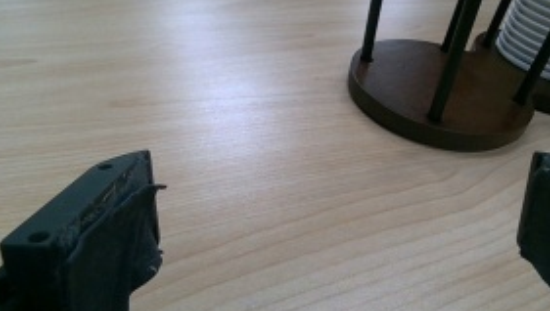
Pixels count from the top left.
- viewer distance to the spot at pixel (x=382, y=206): 181 mm
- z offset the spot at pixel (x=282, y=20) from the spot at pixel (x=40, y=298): 257 mm
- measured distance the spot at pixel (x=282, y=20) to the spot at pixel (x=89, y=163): 192 mm
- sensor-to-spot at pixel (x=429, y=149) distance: 215 mm
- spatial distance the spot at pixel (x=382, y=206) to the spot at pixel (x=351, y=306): 53 mm
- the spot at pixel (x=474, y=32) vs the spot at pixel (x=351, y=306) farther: The spot at pixel (x=474, y=32)
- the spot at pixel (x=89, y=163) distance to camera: 186 mm
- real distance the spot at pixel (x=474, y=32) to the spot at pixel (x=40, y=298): 365 mm
